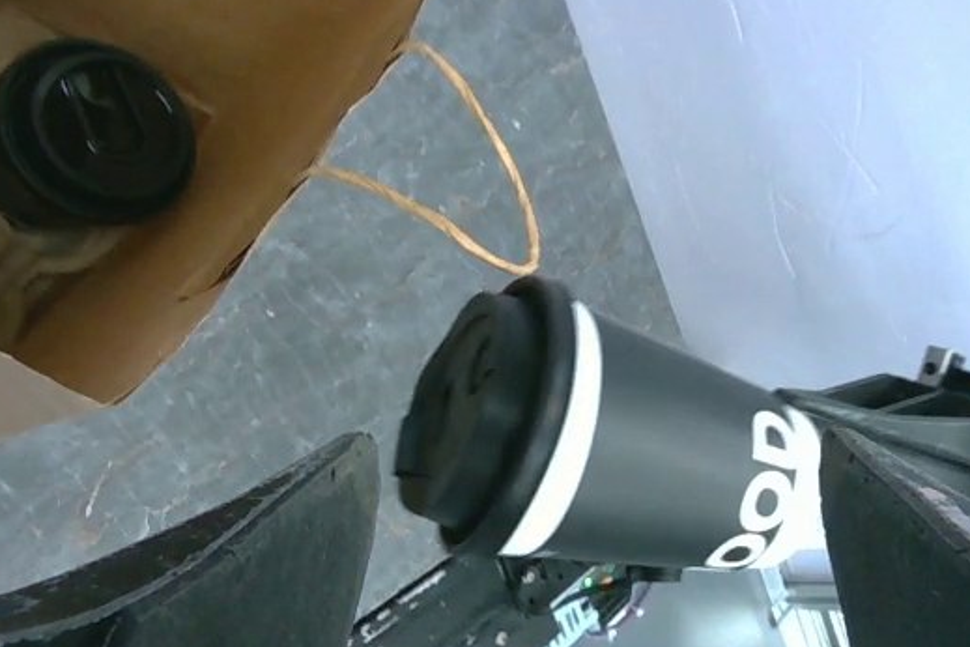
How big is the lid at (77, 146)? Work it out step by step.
True span ≈ 8.6 cm
Edges: (29, 190), (159, 73)
Span in pixels = √((159 - 29)² + (190 - 73)²) = 175 px
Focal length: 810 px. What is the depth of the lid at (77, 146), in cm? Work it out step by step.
Distance = focal length · true span / span in pixels = 810 · 8.6 / 175 = 39.8 cm
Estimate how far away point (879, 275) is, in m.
0.83
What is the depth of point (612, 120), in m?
0.95
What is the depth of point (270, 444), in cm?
55.0
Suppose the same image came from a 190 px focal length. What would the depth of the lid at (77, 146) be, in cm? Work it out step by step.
Distance = focal length · true span / span in pixels = 190 · 8.6 / 175 = 9.3 cm
